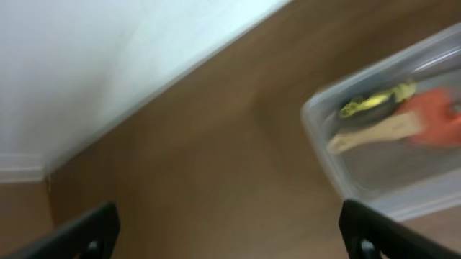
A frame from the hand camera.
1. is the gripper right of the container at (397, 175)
no
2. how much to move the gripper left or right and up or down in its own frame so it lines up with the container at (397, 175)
Go 26.2 cm right and 15.2 cm down.
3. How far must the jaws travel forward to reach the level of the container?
Around 22.5 cm to go.
